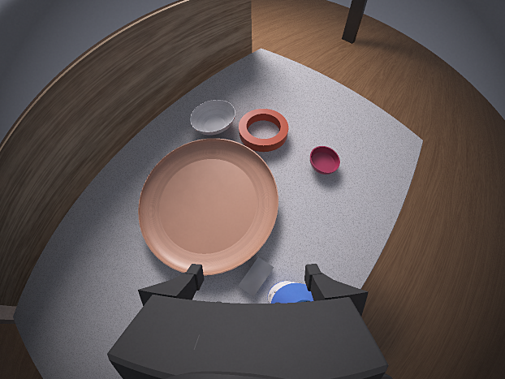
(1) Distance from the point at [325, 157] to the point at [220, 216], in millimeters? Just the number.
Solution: 252
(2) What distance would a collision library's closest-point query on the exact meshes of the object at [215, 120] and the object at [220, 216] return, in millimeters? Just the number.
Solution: 10
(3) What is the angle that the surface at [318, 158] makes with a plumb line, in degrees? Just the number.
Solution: 90
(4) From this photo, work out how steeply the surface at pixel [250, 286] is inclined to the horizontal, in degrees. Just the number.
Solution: 0
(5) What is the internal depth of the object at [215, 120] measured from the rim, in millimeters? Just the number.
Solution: 34
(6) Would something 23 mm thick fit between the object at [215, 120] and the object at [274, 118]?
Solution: No.
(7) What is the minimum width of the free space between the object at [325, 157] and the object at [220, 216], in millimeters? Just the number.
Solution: 87
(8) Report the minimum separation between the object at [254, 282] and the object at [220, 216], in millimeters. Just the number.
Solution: 12
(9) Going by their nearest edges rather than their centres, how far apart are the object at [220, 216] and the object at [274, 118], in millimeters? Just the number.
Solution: 14
